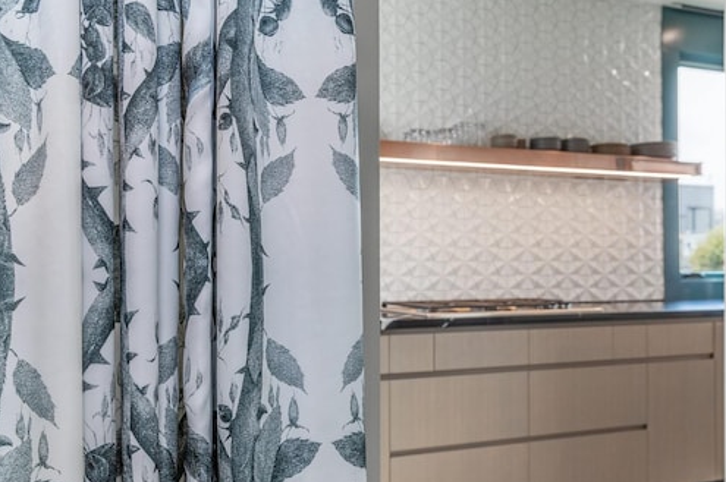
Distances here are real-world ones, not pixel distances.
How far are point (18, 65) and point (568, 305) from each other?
3.16 m

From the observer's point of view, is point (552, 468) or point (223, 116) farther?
point (552, 468)

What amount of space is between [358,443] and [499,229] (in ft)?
9.51

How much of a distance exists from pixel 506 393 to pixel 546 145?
1.27 metres

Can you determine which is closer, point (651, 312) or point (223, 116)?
point (223, 116)

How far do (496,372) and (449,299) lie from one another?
0.62 m

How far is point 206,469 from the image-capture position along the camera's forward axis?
3.33 feet

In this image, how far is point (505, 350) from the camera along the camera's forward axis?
3199mm

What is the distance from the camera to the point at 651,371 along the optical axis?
3535mm

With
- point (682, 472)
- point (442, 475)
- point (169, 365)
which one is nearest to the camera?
point (169, 365)

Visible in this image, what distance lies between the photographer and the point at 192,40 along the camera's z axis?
1.03 meters

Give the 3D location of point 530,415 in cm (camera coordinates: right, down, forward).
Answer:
(68, 71, 324)

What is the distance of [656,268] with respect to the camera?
14.1 ft

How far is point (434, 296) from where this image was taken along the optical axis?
3.71 meters

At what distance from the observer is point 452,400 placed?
308cm

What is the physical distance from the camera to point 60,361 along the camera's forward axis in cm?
93

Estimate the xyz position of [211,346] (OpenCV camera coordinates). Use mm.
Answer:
(-198, 138, 1039)

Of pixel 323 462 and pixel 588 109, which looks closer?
pixel 323 462

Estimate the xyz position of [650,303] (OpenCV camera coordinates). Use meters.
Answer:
(1.44, 0.32, 4.02)

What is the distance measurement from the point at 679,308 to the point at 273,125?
123 inches

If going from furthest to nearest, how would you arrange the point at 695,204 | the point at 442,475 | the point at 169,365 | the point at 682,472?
the point at 695,204 → the point at 682,472 → the point at 442,475 → the point at 169,365

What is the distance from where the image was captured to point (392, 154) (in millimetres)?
3360

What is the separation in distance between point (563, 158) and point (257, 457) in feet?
10.0
